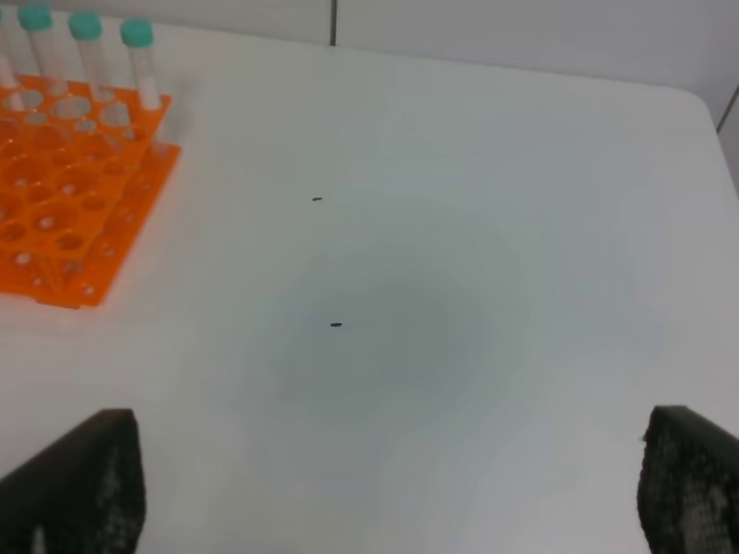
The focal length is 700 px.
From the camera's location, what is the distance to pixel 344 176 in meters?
0.57

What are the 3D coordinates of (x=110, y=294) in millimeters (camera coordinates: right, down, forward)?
(-176, 11, 477)

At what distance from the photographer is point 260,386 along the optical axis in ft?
1.43

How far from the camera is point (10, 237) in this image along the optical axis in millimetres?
444

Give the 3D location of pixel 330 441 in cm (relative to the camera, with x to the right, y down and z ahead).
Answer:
(-2.4, 9.6, 41.5)

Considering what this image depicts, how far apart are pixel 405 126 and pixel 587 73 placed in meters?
0.20

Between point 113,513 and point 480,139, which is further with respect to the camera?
point 480,139

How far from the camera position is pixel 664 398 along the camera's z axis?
44.9cm

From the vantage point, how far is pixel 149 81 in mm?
495

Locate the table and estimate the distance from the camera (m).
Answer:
(462, 324), 0.479 m

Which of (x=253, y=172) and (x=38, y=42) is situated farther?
(x=253, y=172)

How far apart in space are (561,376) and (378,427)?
4.94 inches

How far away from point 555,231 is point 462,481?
0.23 meters

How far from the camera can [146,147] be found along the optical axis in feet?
1.63

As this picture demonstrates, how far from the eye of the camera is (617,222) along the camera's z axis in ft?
1.82

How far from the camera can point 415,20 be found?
67.2 cm

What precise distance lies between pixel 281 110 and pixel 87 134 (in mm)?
187

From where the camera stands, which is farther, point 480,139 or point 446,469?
point 480,139
